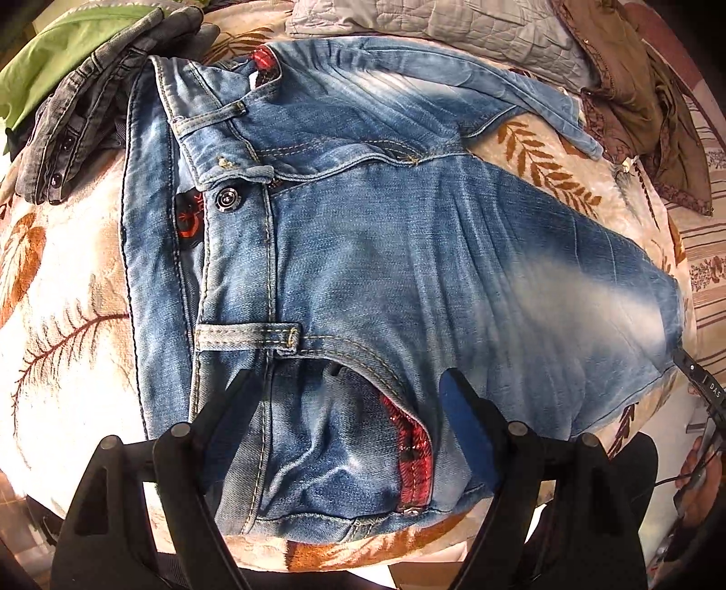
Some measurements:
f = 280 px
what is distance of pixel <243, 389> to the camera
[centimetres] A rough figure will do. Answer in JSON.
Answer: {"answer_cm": 9}
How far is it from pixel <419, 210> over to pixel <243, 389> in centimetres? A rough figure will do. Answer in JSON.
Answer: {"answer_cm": 14}
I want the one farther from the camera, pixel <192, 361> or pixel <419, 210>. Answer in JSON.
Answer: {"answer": "pixel <419, 210>"}
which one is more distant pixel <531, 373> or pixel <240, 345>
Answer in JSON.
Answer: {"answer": "pixel <531, 373>"}
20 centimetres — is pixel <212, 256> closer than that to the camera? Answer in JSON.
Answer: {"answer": true}
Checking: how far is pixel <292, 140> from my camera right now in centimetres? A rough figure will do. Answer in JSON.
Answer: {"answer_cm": 16}
